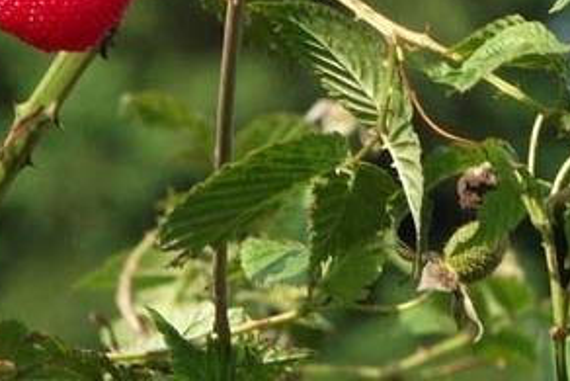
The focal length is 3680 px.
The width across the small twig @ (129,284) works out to 0.3 centimetres.
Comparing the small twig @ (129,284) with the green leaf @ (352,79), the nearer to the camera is the green leaf.
